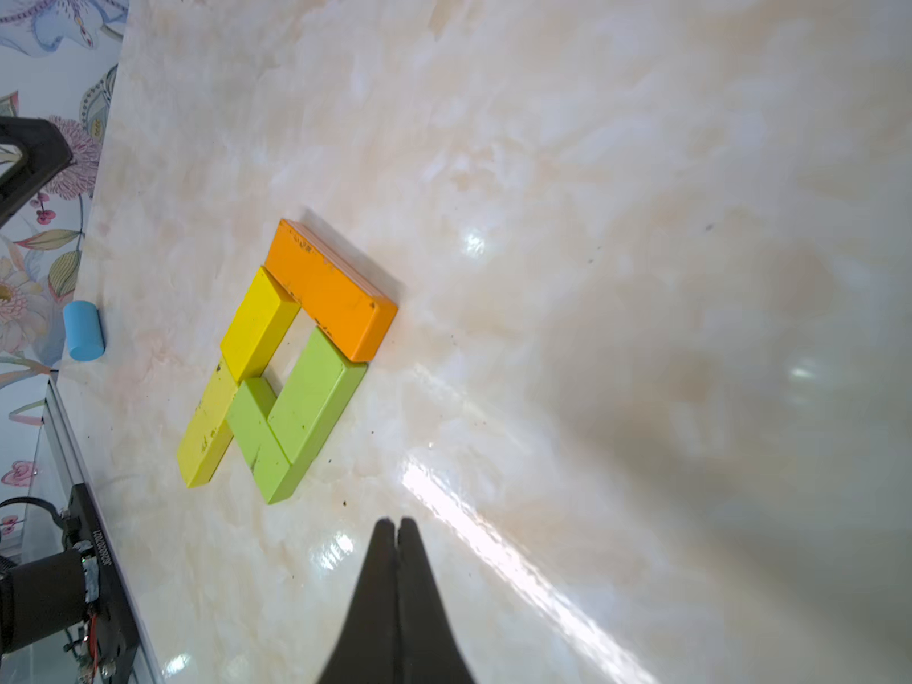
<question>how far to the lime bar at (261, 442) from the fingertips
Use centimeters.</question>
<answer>Close to 13.5 centimeters.</answer>
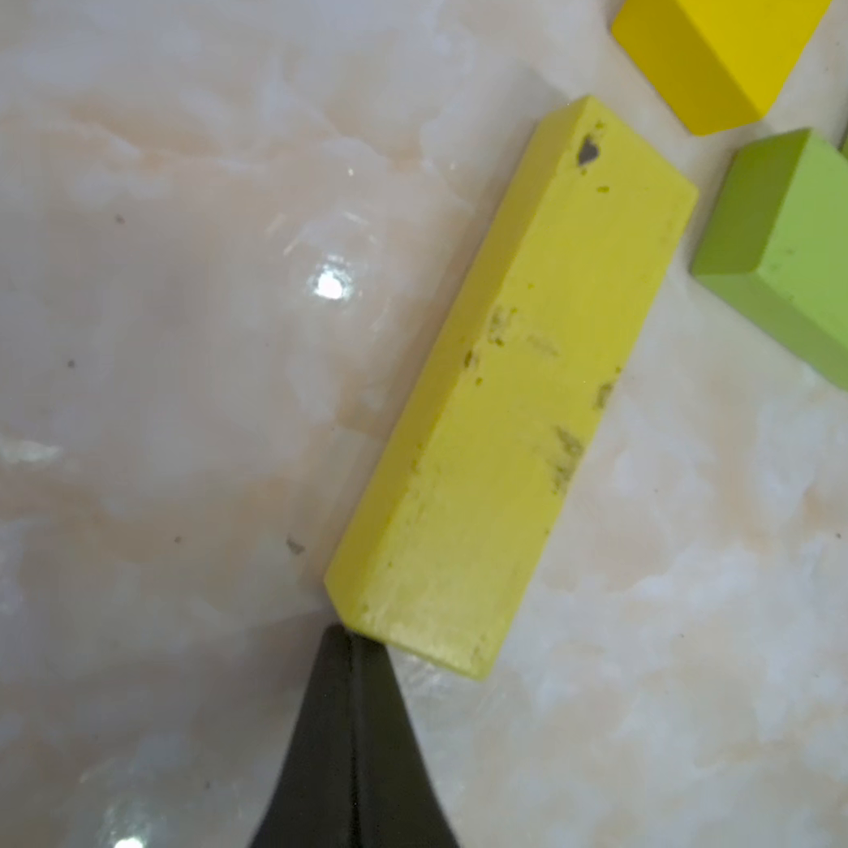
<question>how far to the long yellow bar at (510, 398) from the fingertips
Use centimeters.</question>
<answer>Close to 5.1 centimeters.</answer>
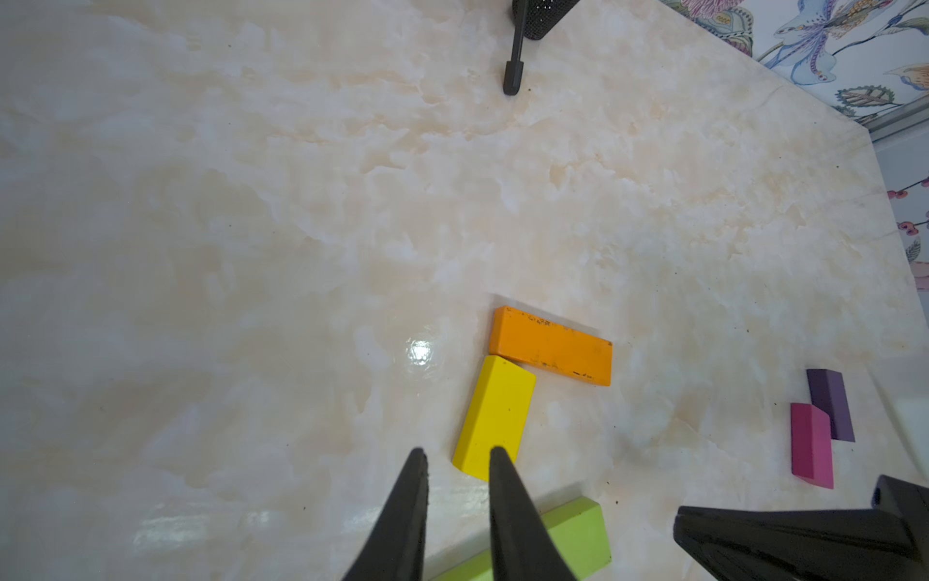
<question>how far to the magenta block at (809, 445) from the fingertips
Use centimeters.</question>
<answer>Close to 36.6 centimeters.</answer>
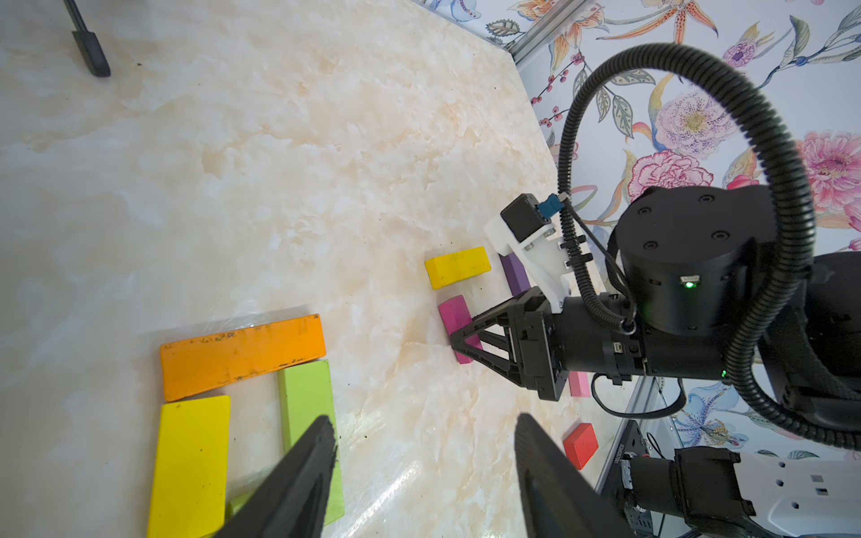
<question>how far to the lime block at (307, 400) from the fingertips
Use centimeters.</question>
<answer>Close to 13.0 centimeters.</answer>
